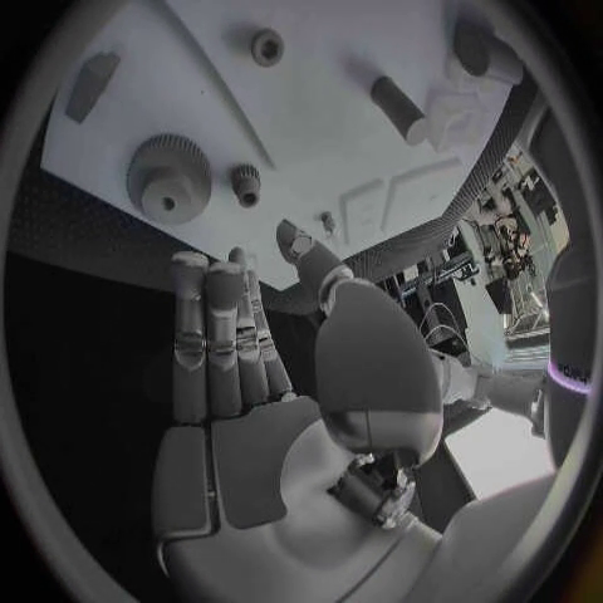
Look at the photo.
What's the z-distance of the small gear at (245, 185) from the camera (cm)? roughly 10.3 cm
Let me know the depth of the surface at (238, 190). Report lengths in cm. roughly 10.5 cm
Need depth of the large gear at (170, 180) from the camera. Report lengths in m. roughly 0.074 m
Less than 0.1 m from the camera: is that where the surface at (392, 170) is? no
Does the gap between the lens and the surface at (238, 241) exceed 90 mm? yes
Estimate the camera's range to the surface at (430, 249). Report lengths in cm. roughly 46.0 cm
